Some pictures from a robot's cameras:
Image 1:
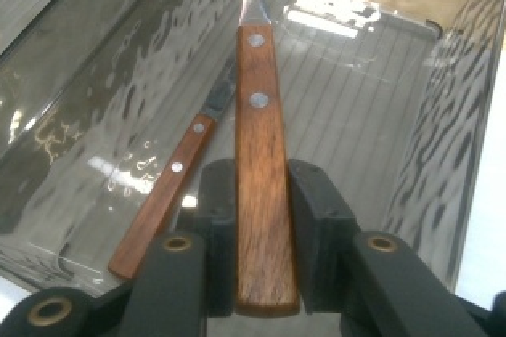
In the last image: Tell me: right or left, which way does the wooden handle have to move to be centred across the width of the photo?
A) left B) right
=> B
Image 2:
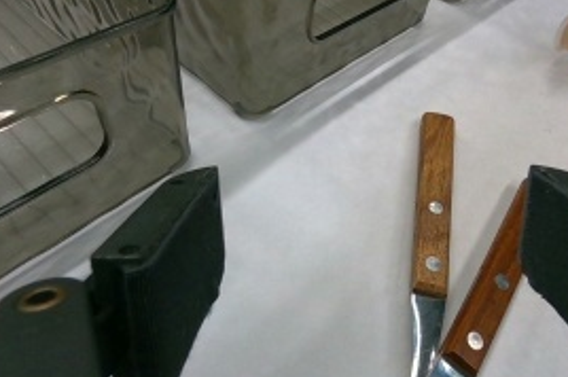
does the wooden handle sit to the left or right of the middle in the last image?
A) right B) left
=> A
